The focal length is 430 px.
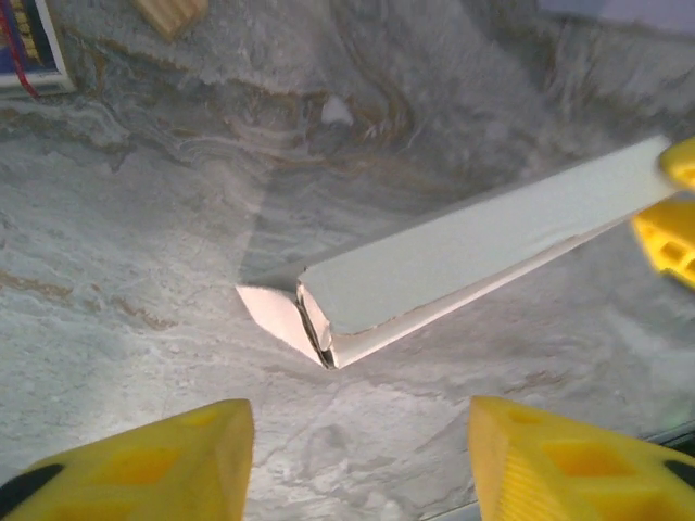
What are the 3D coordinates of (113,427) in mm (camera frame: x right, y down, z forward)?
(-130, 90, 229)

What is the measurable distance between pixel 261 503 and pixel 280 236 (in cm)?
16.7

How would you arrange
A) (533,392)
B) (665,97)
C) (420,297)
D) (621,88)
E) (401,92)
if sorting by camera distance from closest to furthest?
(420,297), (401,92), (533,392), (621,88), (665,97)

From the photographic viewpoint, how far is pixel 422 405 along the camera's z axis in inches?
12.14

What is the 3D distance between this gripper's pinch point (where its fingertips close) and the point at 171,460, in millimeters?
39

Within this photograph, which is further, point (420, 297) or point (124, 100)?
point (124, 100)

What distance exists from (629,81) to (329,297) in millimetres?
407

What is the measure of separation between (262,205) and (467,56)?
192 mm

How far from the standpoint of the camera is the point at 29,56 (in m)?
0.194

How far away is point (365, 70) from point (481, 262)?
0.623ft

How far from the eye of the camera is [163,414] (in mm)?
239

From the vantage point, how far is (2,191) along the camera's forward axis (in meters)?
0.207

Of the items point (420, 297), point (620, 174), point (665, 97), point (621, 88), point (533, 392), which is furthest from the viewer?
point (665, 97)

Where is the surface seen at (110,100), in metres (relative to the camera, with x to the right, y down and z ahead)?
(-0.129, -0.085, 0.224)

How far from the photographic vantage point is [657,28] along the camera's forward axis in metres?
0.398

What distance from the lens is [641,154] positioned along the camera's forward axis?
0.645ft

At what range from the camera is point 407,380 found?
30.3 centimetres

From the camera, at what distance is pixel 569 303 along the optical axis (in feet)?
1.197

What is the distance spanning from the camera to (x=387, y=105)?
0.948ft

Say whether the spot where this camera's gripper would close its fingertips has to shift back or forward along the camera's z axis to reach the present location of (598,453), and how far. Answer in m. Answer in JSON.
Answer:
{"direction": "back", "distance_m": 0.025}

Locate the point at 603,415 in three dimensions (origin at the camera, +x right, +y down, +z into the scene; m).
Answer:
(0.230, 0.141, 0.387)

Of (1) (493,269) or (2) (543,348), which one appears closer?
(1) (493,269)

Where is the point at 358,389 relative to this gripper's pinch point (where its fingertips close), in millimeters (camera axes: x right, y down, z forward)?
(3, 51, 194)

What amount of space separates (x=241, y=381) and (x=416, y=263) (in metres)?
0.163

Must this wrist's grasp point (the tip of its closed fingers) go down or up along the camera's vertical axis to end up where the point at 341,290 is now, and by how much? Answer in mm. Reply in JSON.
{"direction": "up", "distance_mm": 26}

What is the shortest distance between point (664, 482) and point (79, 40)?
0.928 ft

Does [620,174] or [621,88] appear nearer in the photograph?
[620,174]
